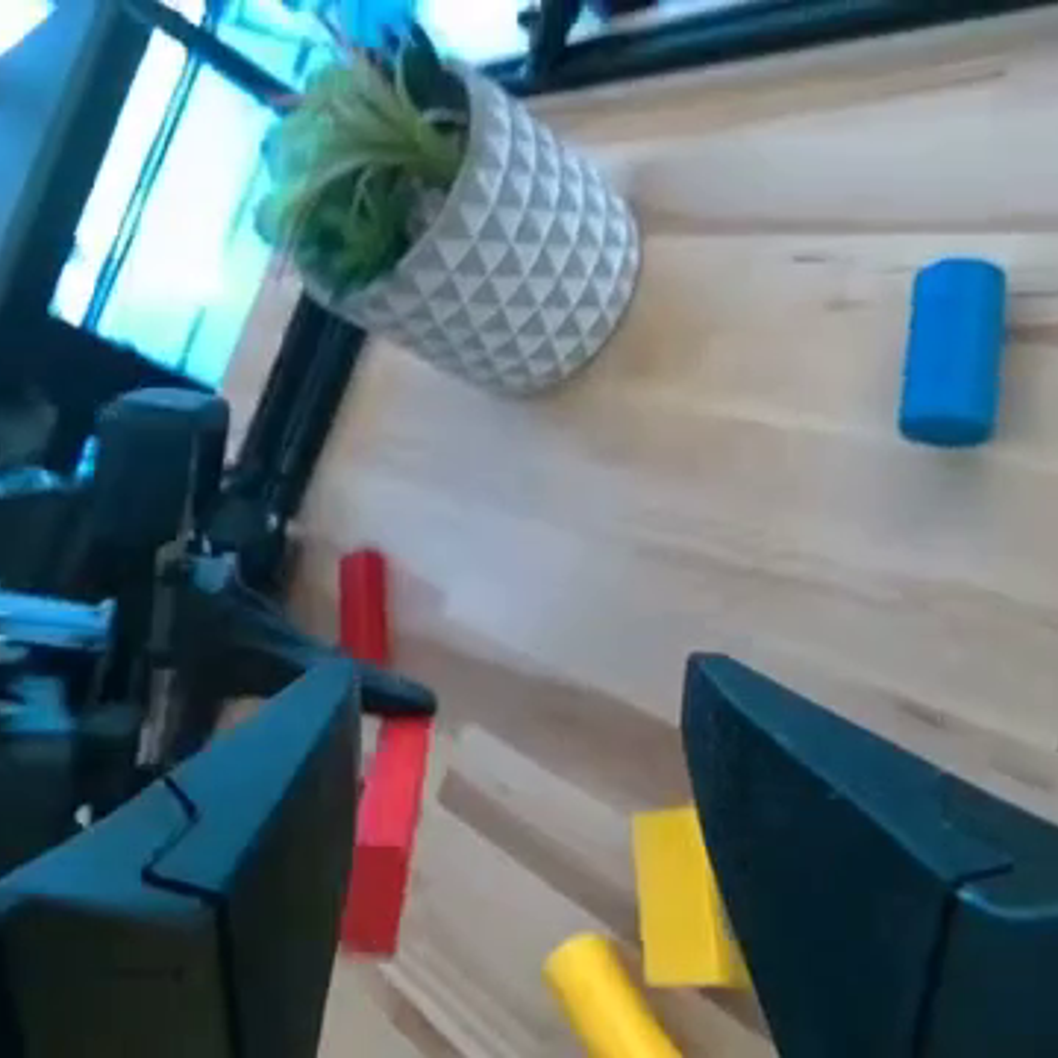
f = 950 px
(1) If a scanner moves across this frame left to right, which of the blue cylinder at (956, 339) or the yellow block at (695, 959) gets scanned earlier?
Solution: The yellow block
(2) If this image were projected onto a thin translucent screen, which side of the yellow block at (695, 959) would the blue cylinder at (956, 339) seem to be on, right or left, to someone standing behind the screen?
Solution: Left
